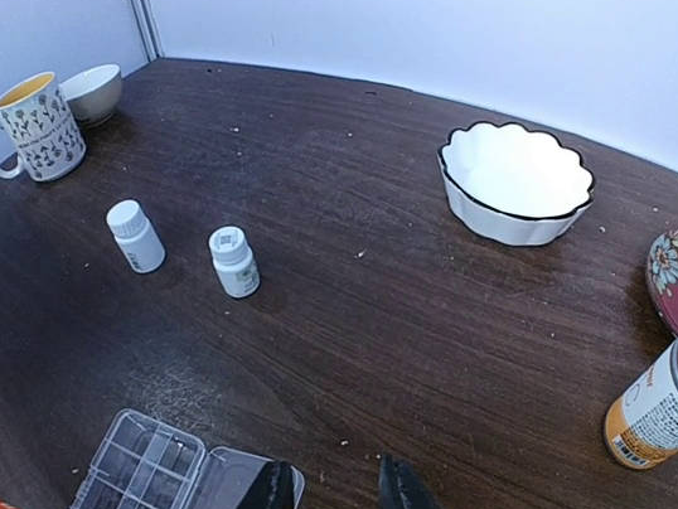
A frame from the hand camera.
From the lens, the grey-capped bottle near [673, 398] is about 6.2 inches away.
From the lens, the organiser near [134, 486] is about 8.5 inches away.
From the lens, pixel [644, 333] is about 10.5 inches away.
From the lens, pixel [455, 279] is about 12.5 inches away.
